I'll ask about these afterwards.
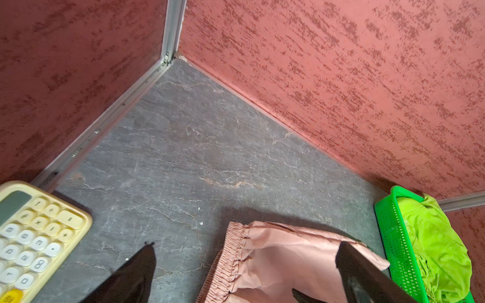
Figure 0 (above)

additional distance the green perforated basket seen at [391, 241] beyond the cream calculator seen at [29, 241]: 0.329 m.
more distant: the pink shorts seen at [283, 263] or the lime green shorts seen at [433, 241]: The lime green shorts.
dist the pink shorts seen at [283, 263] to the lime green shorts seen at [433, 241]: 0.643 m.
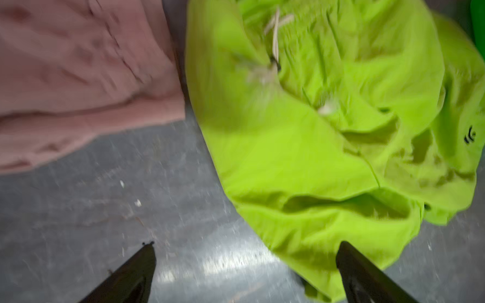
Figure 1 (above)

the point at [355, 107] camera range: 0.267 m.
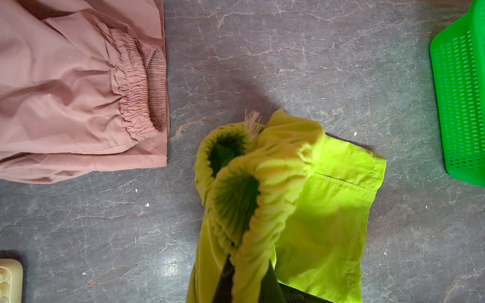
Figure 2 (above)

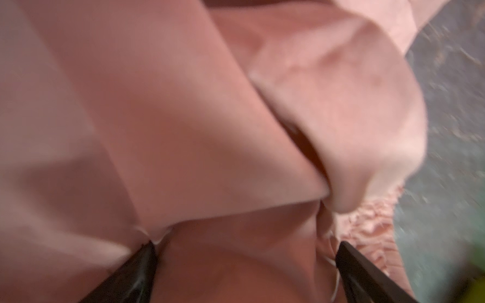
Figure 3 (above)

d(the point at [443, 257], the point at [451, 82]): 0.170 m.
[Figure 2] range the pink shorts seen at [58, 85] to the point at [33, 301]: 0.311 m.
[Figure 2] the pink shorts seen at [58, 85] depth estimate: 0.256 m.
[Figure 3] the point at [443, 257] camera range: 0.192 m.
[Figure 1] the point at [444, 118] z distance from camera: 0.311 m.
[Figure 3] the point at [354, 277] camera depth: 0.080 m.
